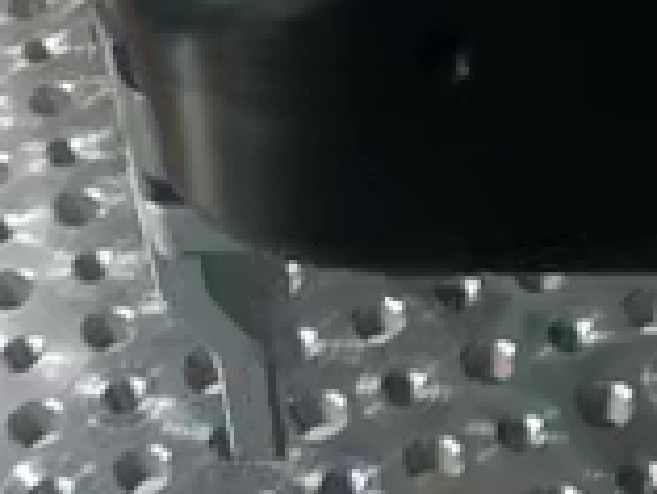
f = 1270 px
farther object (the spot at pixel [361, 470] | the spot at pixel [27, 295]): the spot at pixel [27, 295]
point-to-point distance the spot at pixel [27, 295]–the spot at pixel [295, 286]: 5cm
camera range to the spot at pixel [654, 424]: 19cm
